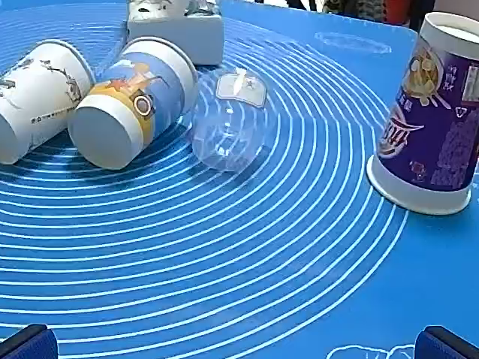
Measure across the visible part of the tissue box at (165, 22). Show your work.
True size ≈ 8.8 cm
Opposite edges: (127, 22), (223, 22)
Apparent size = 223 − 127 = 96 px
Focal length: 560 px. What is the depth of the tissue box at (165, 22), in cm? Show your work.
Distance from the camera = focal length × true size / apparent size = 560 × 8.8 / 96 = 51.3 cm
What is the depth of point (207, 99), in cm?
37.9
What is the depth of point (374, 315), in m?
0.296
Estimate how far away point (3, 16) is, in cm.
60.5
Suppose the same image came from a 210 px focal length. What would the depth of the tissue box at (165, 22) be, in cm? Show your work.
Distance from the camera = focal length × true size / apparent size = 210 × 8.8 / 96 = 19.3 cm
